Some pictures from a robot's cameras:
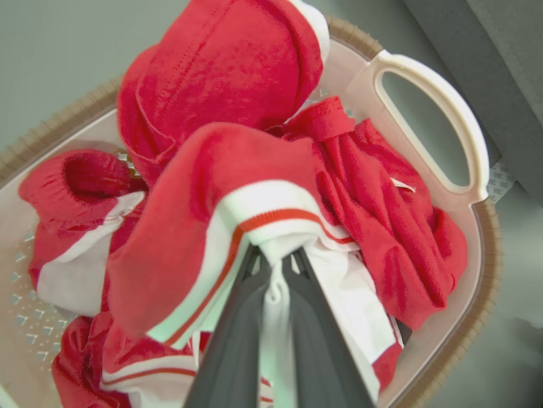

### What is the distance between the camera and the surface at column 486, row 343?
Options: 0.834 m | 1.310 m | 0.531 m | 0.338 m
0.338 m

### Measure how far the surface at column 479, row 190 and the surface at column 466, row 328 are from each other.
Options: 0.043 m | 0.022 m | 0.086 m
0.086 m

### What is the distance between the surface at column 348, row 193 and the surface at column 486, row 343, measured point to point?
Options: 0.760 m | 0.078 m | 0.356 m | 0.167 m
0.356 m

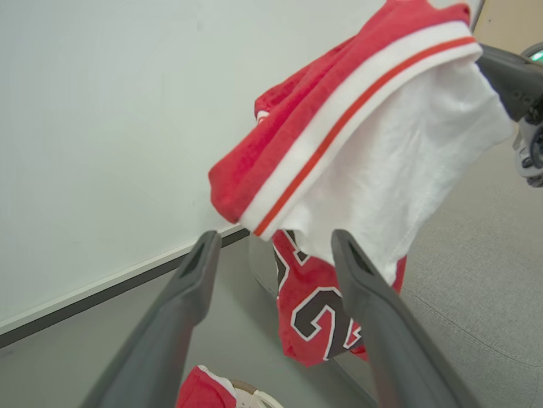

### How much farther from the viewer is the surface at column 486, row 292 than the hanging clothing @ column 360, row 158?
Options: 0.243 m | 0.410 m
0.243 m

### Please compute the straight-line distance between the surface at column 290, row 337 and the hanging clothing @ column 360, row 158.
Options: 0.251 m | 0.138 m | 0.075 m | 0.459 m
0.138 m

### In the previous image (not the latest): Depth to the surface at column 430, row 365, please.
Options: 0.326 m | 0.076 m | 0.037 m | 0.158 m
0.158 m

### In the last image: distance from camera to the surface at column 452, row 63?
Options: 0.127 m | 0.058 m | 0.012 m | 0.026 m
0.127 m

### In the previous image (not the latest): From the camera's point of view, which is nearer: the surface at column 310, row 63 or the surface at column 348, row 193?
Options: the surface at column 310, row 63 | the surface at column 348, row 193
the surface at column 348, row 193

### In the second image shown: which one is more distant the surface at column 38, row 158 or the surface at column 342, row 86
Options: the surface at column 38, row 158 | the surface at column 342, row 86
the surface at column 38, row 158

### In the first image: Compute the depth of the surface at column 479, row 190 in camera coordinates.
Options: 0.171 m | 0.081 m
0.171 m

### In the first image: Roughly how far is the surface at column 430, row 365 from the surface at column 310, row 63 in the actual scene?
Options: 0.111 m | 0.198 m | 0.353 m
0.198 m

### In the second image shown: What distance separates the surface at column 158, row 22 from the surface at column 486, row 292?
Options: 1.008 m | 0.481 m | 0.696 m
0.696 m

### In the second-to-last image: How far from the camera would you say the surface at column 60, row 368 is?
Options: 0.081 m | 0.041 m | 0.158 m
0.158 m

